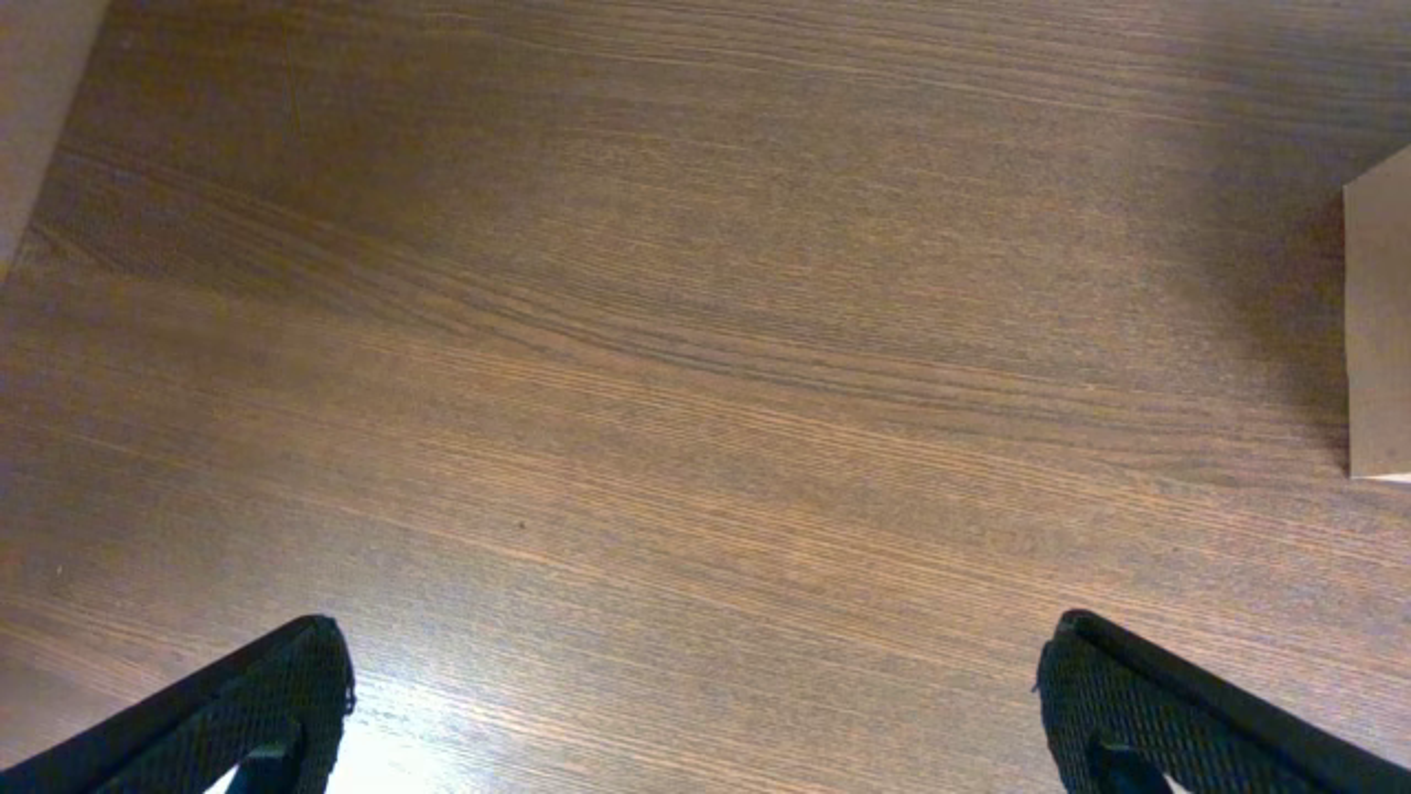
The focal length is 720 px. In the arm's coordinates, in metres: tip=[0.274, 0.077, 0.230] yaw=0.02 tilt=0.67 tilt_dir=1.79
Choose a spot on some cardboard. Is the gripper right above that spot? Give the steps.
Cardboard: pixel (1374, 384)
Going straight down, the gripper lands at: (785, 578)
Gap right in the picture ≈ 0.245 m
Gap up in the picture ≈ 0.081 m
Picture right, in the arm's axes = (cos(yaw), sin(yaw)) = (cos(0.02), sin(0.02)) = (1.000, 0.020)
Picture up, in the arm's axes = (-sin(yaw), cos(yaw)) = (-0.020, 1.000)
Move = gap right * picture right + gap up * picture up = 0.245 * (1.000, 0.020) + 0.081 * (-0.020, 1.000) = (0.243, 0.086) m
Target = tip + move = (0.274, 0.077) + (0.243, 0.086) = (0.517, 0.163) m
Length of the move = sqrt(0.243^2 + 0.086^2) = 0.258 m
Lined up (within 0.02 m)? 0.258 >= 0.02, so no
